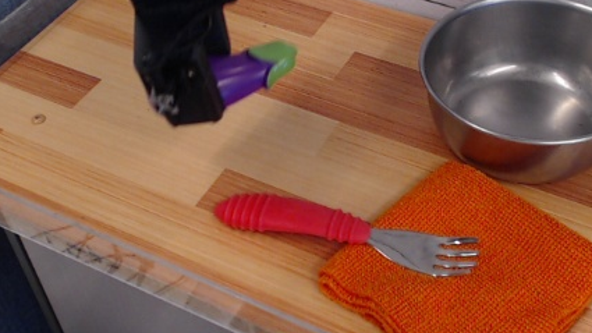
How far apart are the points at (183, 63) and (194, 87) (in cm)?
1.5
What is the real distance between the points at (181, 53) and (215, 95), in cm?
3.1
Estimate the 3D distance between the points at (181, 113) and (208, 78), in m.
0.031
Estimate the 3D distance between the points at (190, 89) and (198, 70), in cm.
1.2
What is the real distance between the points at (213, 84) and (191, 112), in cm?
2.1
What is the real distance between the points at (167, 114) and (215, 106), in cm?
2.3
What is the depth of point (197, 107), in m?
0.402
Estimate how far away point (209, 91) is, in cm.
38.5
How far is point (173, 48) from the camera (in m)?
0.354
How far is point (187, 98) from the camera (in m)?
0.397
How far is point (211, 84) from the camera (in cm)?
38.7
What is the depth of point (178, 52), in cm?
37.1
